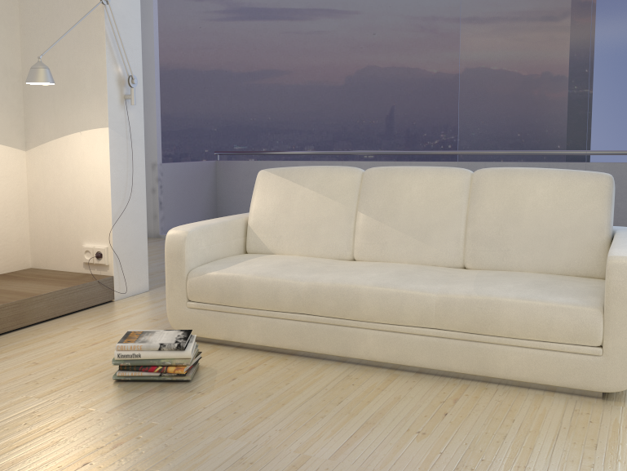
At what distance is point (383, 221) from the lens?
146 inches

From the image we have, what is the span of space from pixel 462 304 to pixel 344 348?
0.58 metres

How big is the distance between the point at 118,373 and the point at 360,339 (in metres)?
1.05

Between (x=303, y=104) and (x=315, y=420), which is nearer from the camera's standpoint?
(x=315, y=420)

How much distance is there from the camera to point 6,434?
246 cm

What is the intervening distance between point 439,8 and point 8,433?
1050 centimetres

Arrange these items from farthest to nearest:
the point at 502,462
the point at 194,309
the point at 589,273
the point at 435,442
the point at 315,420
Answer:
1. the point at 194,309
2. the point at 589,273
3. the point at 315,420
4. the point at 435,442
5. the point at 502,462

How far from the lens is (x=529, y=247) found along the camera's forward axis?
3.40 m

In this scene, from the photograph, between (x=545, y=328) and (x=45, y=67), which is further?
(x=45, y=67)

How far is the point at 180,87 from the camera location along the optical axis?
1064cm

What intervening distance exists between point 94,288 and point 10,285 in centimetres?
49

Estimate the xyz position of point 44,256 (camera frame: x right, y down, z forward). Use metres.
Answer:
(-1.79, 0.14, 4.72)

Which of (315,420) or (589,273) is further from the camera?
(589,273)

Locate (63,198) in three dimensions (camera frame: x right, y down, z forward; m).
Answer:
(-1.62, -0.24, 4.60)

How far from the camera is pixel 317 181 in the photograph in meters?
3.92

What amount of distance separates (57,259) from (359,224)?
2.13m

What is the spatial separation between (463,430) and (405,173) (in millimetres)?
1561

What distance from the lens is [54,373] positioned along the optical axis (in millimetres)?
3108

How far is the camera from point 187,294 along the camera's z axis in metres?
3.58

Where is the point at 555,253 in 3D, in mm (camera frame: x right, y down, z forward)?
(1101, 81, 3354)

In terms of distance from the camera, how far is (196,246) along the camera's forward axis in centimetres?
363

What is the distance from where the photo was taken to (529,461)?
229 centimetres

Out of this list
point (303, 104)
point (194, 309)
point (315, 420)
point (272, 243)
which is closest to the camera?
point (315, 420)
